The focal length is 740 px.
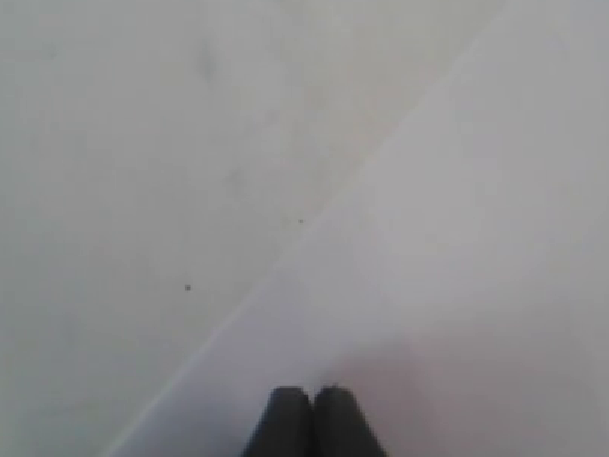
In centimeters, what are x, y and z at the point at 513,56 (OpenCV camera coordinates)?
(4.8, -4.0, 17.4)

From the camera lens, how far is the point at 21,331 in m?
0.108

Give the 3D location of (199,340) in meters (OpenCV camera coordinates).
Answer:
(-0.017, 0.018, 0.121)

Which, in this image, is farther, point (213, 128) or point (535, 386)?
point (535, 386)

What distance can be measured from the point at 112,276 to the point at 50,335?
1.3 cm

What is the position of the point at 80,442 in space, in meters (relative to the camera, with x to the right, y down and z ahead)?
(-0.033, 0.031, 0.108)

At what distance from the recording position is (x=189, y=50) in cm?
13.3

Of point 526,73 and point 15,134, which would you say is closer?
point 15,134

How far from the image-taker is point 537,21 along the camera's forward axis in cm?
18.1

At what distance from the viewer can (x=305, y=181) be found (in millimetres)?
138

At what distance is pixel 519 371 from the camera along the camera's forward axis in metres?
0.151

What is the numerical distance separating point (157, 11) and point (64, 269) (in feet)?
0.163

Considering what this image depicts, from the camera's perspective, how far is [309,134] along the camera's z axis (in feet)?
0.463

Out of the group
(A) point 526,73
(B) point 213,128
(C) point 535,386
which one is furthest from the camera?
(A) point 526,73

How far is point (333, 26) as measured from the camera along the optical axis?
15.1cm

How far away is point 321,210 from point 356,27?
4.1 centimetres

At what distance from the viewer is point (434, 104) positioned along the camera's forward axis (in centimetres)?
15.8

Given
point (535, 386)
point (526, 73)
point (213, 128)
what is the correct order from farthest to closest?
point (526, 73), point (535, 386), point (213, 128)

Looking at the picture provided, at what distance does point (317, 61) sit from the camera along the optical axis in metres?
0.146

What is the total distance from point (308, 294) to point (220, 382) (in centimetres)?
2.3

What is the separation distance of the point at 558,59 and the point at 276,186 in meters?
0.087

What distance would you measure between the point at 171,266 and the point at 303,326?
2.6 centimetres

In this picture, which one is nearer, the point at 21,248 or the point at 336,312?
the point at 21,248
